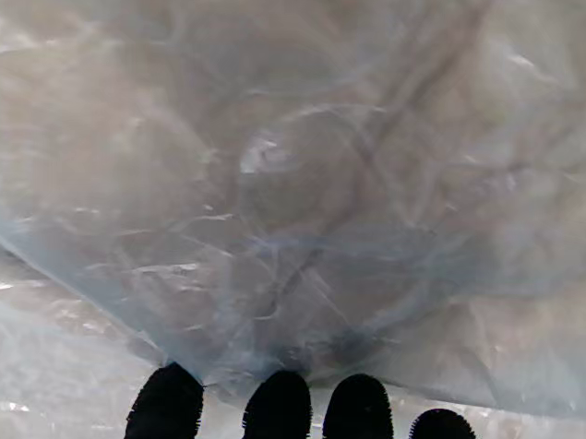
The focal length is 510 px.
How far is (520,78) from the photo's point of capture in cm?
9.8

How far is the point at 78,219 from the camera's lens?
0.385 feet

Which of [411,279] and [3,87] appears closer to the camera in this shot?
[3,87]

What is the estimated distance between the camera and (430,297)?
13.8 cm

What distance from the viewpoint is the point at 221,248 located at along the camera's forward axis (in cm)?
12.7

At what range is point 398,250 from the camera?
128 millimetres

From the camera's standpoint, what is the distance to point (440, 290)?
13.6 centimetres

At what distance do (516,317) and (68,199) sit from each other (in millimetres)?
125

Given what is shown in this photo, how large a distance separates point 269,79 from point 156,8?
0.076 feet

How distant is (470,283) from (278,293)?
0.05 m

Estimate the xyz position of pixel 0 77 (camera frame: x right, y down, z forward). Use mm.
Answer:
(-56, -28, 94)

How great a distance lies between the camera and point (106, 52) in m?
0.09

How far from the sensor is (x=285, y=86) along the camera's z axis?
97 millimetres

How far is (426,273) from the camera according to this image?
0.13m

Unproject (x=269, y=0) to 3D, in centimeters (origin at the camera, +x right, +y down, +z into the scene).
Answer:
(-0.4, -3.5, 8.6)

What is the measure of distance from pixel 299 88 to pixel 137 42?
0.03m

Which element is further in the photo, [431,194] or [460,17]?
[431,194]

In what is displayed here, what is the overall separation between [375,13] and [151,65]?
4.0cm

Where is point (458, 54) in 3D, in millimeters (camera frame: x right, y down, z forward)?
(28, -28, 95)

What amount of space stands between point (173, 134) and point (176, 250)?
0.104 feet
